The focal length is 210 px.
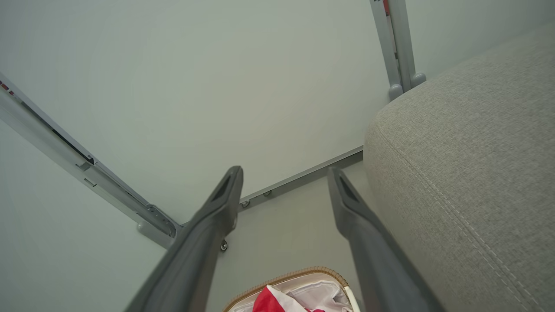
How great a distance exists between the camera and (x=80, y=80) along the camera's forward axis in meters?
0.562

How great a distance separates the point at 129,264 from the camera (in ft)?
2.064

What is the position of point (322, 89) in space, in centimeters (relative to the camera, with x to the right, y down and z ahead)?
(13.4, -19.1, 62.4)

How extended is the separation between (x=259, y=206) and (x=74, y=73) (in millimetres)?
723

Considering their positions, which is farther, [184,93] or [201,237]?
[184,93]

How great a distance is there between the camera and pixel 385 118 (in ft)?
1.206

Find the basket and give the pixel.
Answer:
(299, 274)

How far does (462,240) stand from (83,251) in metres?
0.786

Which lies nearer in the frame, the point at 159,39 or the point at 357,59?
the point at 159,39

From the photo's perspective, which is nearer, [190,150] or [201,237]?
[201,237]

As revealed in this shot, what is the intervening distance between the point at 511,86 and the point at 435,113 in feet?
0.280

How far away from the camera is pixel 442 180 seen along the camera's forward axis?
0.234 meters

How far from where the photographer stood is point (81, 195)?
1.927ft

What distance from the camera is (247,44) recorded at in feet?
1.811

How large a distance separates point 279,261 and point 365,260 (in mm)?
640

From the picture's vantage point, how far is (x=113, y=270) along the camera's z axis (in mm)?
583

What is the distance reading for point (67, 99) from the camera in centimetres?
58.6

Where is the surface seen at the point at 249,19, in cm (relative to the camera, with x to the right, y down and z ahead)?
(-6.9, -33.7, 52.2)
